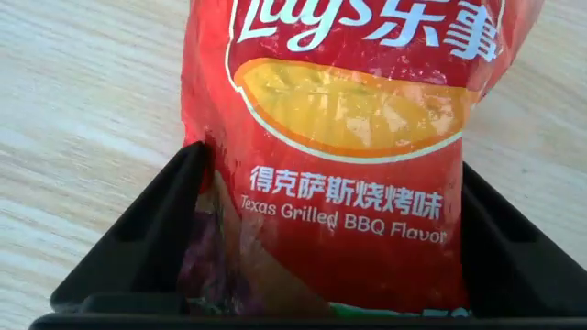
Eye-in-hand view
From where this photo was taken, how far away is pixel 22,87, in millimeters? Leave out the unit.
147
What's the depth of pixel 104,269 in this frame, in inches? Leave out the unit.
2.7
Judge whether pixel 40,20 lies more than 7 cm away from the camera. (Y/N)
Y.
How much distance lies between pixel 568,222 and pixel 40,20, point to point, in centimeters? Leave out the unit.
28.3
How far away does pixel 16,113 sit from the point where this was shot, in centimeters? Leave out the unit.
14.5
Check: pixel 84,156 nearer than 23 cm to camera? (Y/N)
Y.
